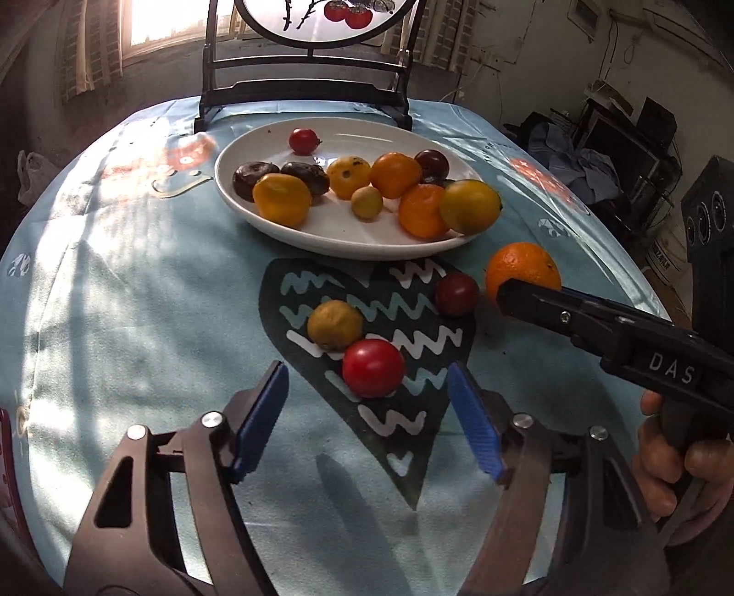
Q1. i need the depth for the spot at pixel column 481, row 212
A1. 6.3 in

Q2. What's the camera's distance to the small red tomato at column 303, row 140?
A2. 10.5 in

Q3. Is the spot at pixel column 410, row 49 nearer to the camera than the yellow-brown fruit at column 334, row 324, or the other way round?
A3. the yellow-brown fruit at column 334, row 324

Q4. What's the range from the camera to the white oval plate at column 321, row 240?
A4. 6.1 in

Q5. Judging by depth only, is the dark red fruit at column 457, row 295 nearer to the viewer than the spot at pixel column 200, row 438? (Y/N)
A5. N

